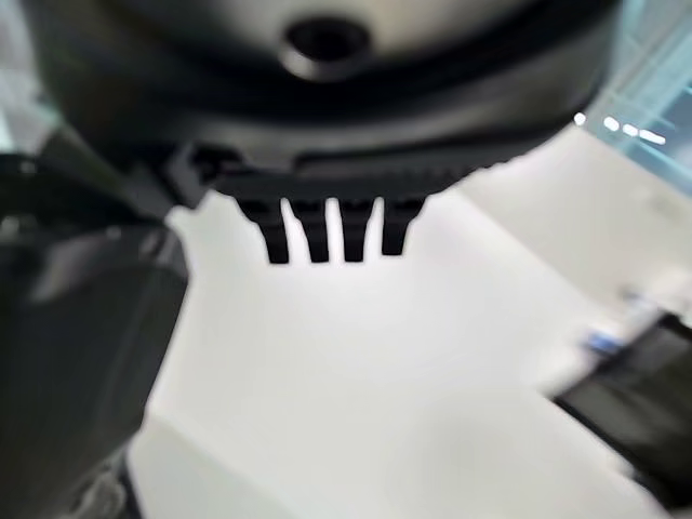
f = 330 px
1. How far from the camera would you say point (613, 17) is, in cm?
4.8
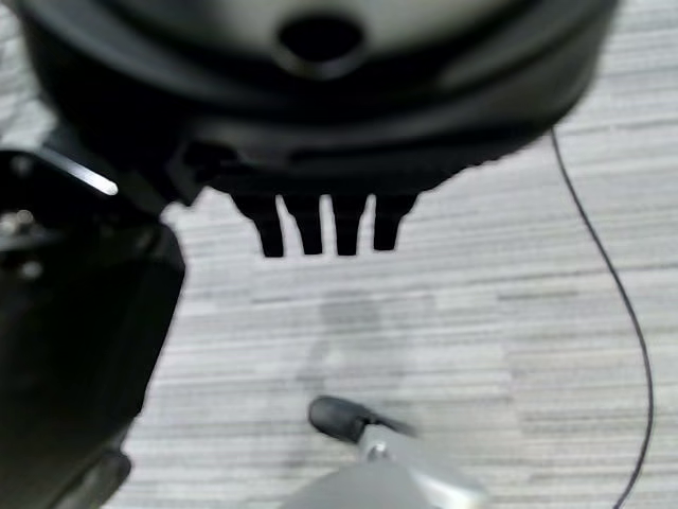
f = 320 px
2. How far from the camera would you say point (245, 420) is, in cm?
61.5
